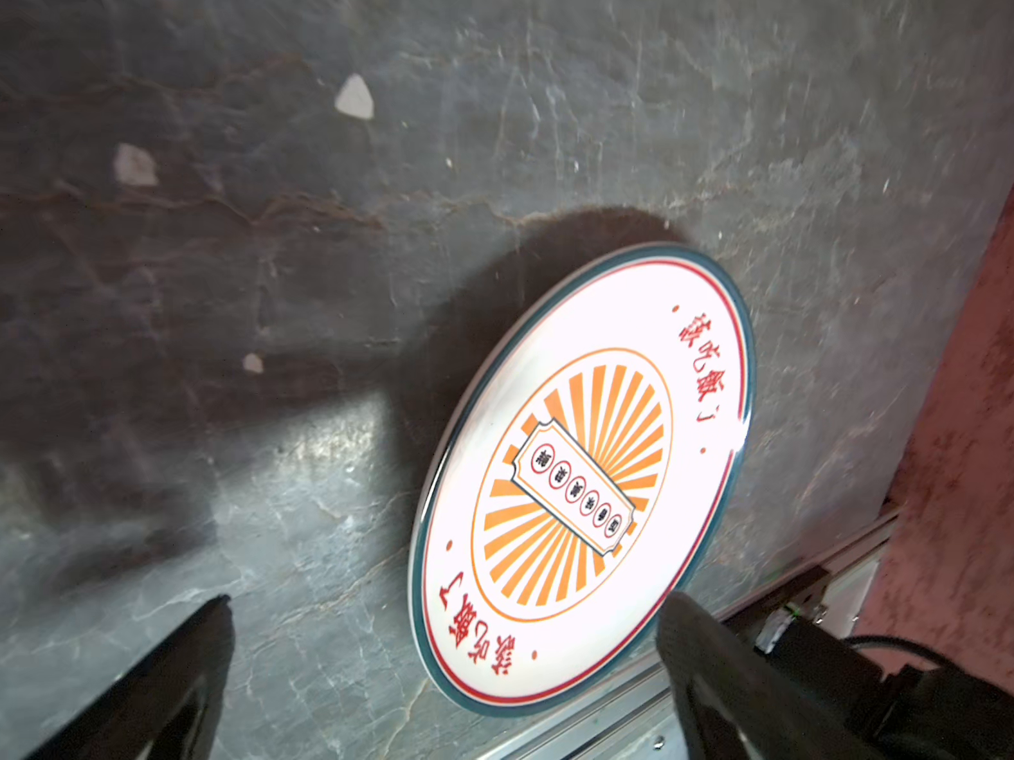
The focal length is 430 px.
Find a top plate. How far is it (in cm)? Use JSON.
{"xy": [589, 456], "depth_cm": 17.3}
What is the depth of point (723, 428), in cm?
20.8
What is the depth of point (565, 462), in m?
0.167
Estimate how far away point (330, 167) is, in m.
0.103
